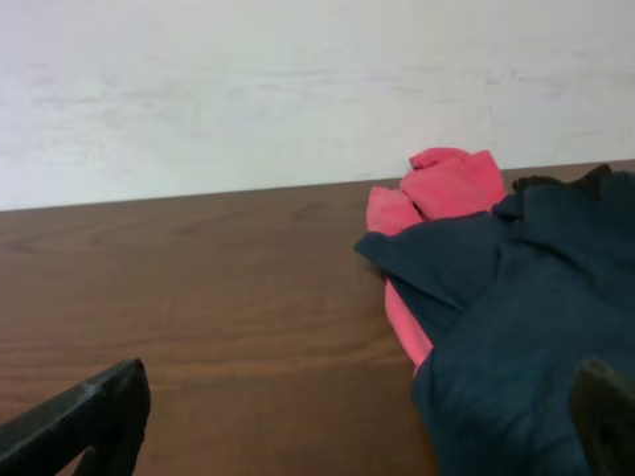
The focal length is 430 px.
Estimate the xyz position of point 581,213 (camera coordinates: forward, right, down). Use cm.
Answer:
(37.3, 24.4, -2.3)

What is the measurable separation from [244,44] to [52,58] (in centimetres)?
22.5

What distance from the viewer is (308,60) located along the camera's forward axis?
53.6cm

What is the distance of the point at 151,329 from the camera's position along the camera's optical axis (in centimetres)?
37.9

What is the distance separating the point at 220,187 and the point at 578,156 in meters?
0.530

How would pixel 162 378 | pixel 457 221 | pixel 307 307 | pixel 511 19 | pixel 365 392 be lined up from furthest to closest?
pixel 511 19 → pixel 457 221 → pixel 307 307 → pixel 162 378 → pixel 365 392

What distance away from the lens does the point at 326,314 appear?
37.7cm

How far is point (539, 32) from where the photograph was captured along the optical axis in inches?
20.76

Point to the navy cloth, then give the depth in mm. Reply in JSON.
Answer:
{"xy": [506, 357], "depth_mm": 270}

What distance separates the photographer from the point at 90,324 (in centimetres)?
39.2

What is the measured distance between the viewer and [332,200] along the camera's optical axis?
57.1cm

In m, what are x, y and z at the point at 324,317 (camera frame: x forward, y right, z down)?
(0.372, 0.008, 0.069)

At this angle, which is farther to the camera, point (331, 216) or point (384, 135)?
point (384, 135)

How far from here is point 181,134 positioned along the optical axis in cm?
57.6

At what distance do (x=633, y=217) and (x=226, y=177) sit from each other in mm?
484

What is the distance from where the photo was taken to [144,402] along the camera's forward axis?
100mm

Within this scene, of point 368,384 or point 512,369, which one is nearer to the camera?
point 512,369

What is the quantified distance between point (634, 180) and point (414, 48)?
30.2 cm
